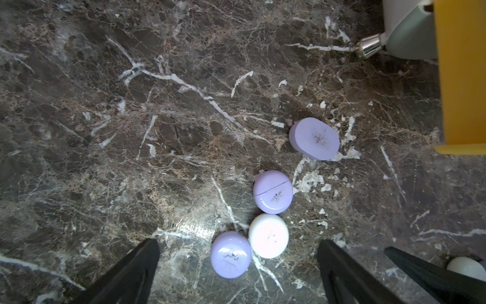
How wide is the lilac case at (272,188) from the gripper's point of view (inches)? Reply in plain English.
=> The real width of the lilac case at (272,188) is roughly 1.9 in.
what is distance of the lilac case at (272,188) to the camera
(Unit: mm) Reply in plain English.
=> The lilac case at (272,188) is at a depth of 200 mm.
